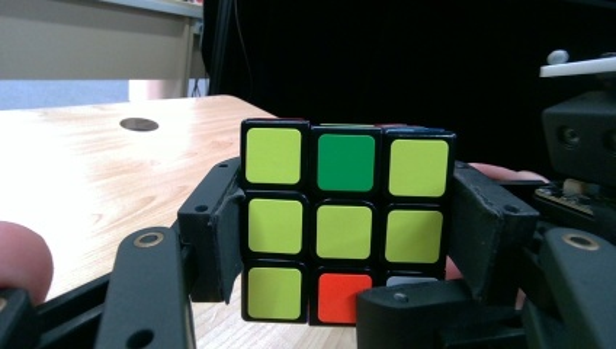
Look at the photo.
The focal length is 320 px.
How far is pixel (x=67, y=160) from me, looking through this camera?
approx. 1.1 feet

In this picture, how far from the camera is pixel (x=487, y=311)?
approx. 0.3 feet

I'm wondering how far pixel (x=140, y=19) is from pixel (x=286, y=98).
approx. 2.6 feet

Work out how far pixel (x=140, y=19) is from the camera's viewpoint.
approx. 4.8 feet

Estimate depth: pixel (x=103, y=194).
approx. 1.0 feet

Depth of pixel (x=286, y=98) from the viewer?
approx. 4.5 feet

